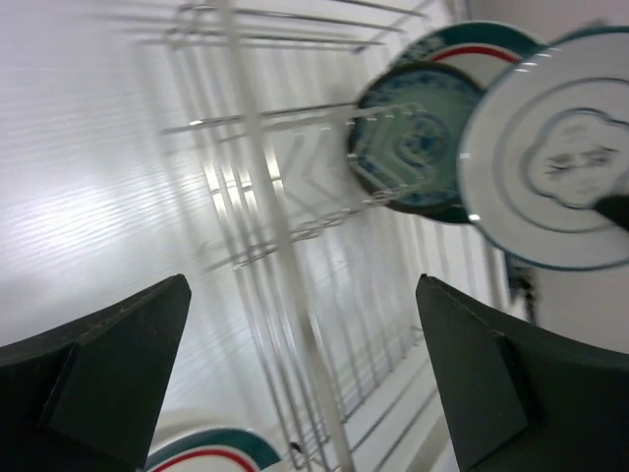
What's the distance between point <287, 41> and point <513, 387>, in cm?
36.9
Find the distance between point <486, 451> and the camera. [cm]
9.1
What's the depth of point <284, 325> in this frame, in cm?
35.5
Which has the larger depth value, point <287, 41> or point <513, 387>?
point <287, 41>
Along the viewing direction, how far away is point <51, 451>, in cm?
7.4
